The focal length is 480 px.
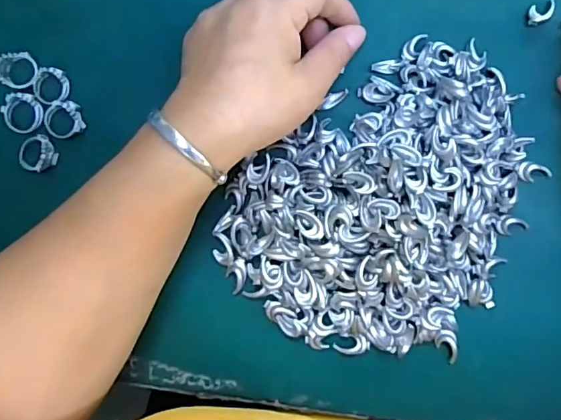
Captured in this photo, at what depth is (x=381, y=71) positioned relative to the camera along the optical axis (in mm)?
274

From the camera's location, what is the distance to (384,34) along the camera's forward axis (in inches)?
10.87

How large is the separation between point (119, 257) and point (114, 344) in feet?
0.172

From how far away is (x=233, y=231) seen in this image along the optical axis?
0.288 meters

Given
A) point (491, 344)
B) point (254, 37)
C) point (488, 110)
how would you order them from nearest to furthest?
1. point (254, 37)
2. point (488, 110)
3. point (491, 344)

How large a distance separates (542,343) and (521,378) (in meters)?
0.023

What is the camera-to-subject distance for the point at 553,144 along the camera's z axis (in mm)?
271

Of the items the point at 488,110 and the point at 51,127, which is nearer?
the point at 488,110

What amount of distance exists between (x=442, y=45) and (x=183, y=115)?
156 mm

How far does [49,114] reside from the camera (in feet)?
0.980

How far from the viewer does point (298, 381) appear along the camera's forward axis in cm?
29.4

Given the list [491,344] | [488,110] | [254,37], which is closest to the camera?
[254,37]

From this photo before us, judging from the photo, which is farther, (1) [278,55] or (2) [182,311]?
(2) [182,311]

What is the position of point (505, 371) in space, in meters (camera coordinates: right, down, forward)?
(0.130, 0.091, 0.284)

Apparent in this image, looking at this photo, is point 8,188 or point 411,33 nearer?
point 411,33

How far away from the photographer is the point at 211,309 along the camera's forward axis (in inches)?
11.75

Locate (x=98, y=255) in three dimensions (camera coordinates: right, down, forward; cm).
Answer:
(-8.4, 1.9, 23.7)

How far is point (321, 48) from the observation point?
0.248 metres

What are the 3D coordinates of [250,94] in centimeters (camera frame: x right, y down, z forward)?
(-1.4, -5.6, 22.7)

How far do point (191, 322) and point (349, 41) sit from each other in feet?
0.616

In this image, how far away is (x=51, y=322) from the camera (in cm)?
24.1
